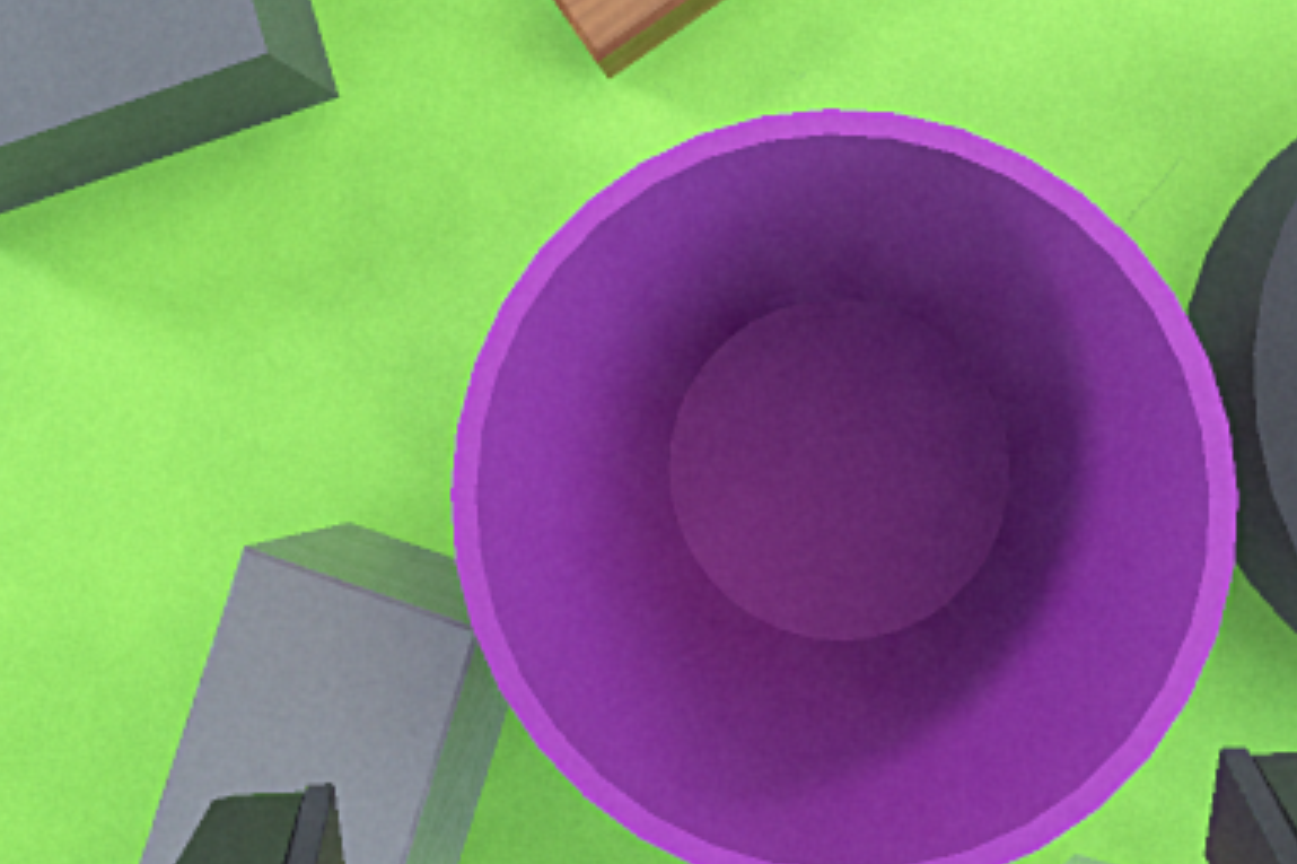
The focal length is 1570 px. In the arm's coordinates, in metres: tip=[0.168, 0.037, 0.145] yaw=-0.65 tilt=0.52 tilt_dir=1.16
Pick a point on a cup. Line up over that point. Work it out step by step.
Cup: at (844, 503)
Spot straight below the gripper: (814, 598)
Gap right in the picture ~ 0.006 m
Gap up in the picture ~ 0.016 m
Picture right, in the arm's axes = (cos(yaw), sin(yaw)) = (cos(-0.65), sin(-0.65)) = (0.796, -0.605)
Picture up, in the arm's axes = (-sin(yaw), cos(yaw)) = (0.605, 0.796)
Move = gap right * picture right + gap up * picture up = 0.006 * (0.796, -0.605) + 0.016 * (0.605, 0.796) = (0.014, 0.009) m
Goal = tip + move = (0.168, 0.037) + (0.014, 0.009) = (0.182, 0.046) m
Distance to move = sqrt(0.014**2 + 0.009**2) = 0.017 m
Lined up before the move (within 0.02 m)? 0.017 < 0.02, so yes
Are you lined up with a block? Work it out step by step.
Block: at (343, 706)
Spot straight below the gripper: (814, 598)
Gap right in the picture ~ -0.065 m
Gap up in the picture ~ -0.008 m
Picture right, in the arm's axes = (cos(yaw), sin(yaw)) = (cos(-0.65), sin(-0.65)) = (0.796, -0.605)
Picture up, in the arm's axes = (-sin(yaw), cos(yaw)) = (0.605, 0.796)
Move = gap right * picture right + gap up * picture up = -0.065 * (0.796, -0.605) + (-0.008) * (0.605, 0.796) = (-0.057, 0.033) m
Goal = tip + move = (0.168, 0.037) + (-0.057, 0.033) = (0.111, 0.070) m
Distance to move = sqrt((-0.057)**2 + 0.033**2) = 0.066 m
Lined up (within 0.02 m)? 0.066 >= 0.02, so no
